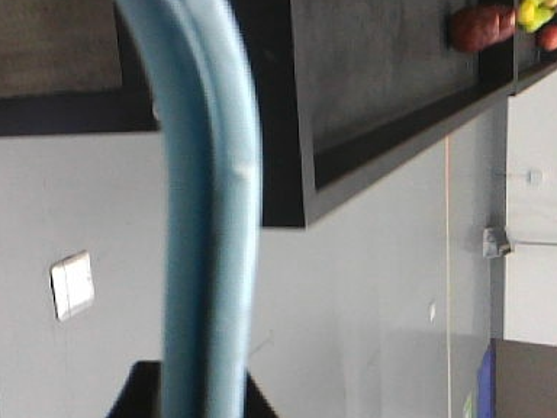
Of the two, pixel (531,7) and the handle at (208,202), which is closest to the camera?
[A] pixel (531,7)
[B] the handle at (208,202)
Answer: B
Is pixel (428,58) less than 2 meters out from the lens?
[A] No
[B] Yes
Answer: B
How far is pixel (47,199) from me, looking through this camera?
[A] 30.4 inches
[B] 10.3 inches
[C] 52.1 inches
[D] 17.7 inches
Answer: C
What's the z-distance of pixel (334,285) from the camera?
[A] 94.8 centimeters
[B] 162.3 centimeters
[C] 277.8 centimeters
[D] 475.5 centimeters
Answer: C
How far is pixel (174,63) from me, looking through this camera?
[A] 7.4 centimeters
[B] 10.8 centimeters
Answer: A
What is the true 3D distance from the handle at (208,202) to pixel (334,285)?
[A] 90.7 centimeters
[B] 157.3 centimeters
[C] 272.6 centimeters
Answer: C
